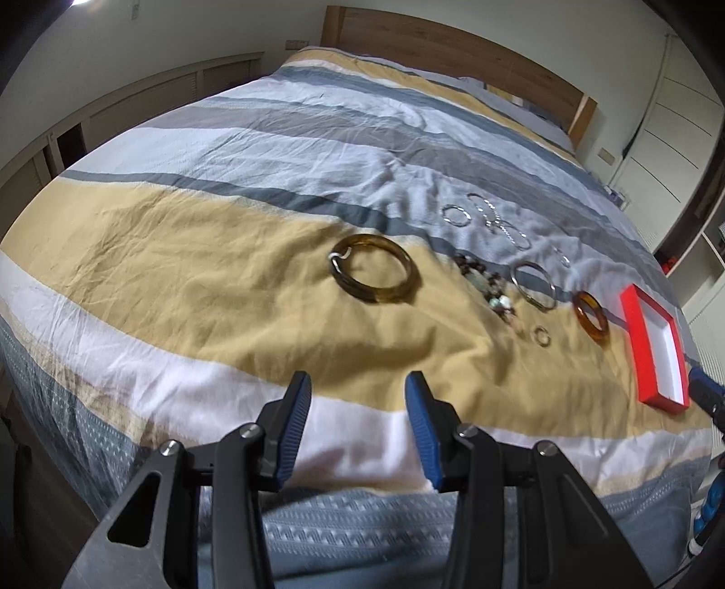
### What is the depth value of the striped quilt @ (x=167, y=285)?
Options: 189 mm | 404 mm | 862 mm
189 mm

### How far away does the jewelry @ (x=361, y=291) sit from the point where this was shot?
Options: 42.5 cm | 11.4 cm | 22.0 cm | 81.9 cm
22.0 cm

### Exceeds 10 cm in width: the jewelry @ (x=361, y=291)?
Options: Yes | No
No

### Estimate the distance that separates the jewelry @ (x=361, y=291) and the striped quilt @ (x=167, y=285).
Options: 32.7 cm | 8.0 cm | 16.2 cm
16.2 cm

